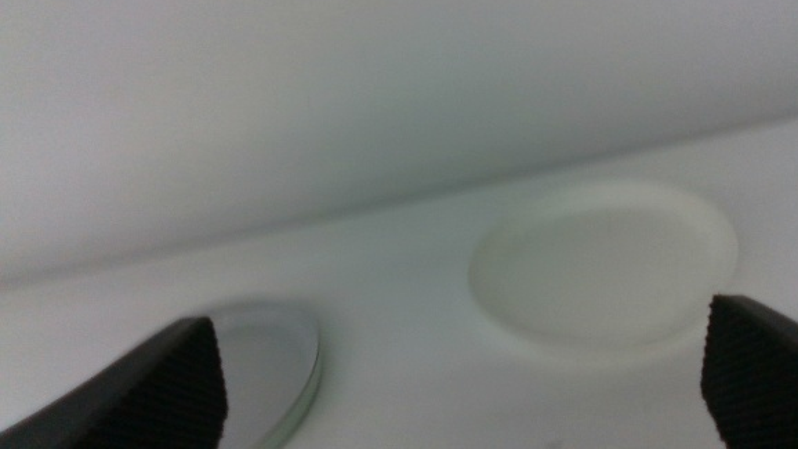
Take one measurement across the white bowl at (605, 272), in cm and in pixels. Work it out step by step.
Physical size ~ 19.0 cm
Edge pixels: (470, 265), (736, 265)
Size in the image = 736 - 470 = 266 px
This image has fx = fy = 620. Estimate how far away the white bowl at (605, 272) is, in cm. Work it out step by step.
Depth = focal length * physical size / size in the image = 620 * 19.0 / 266 = 44.3 cm
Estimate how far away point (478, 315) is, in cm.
45.3
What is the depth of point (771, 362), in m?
0.096
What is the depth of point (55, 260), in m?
0.753
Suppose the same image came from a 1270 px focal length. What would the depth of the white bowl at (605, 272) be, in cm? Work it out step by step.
Depth = focal length * physical size / size in the image = 1270 * 19.0 / 266 = 90.7 cm
